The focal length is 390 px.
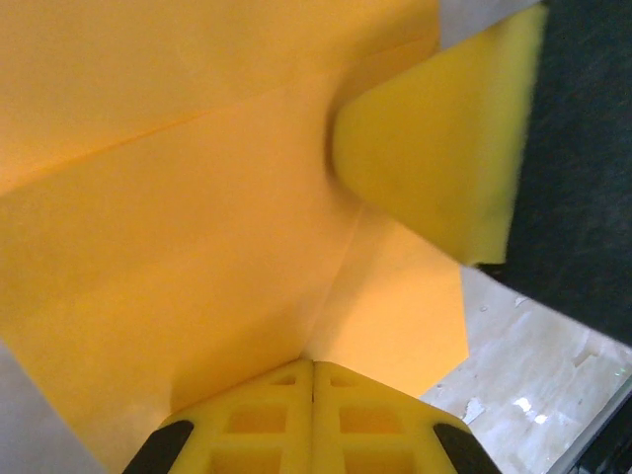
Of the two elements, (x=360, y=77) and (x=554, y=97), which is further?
(x=360, y=77)

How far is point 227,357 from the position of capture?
7.9 centimetres

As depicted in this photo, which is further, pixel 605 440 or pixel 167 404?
pixel 605 440

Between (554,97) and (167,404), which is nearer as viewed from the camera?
(554,97)

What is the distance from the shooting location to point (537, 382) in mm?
178

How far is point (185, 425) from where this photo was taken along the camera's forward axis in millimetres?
63

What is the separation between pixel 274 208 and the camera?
7.6 cm

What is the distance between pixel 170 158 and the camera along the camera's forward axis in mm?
63

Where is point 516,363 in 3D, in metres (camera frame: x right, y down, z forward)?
(0.086, 0.051, 0.159)

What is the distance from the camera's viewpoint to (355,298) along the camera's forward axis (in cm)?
9.6

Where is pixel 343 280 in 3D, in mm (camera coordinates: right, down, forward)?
(8, 9, 91)

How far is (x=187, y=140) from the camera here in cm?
6.4

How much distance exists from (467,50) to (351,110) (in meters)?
0.025

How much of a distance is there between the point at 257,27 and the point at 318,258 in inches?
1.81

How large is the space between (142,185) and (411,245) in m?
0.067

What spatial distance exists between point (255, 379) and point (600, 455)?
0.296 metres

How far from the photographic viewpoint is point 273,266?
8.0 centimetres
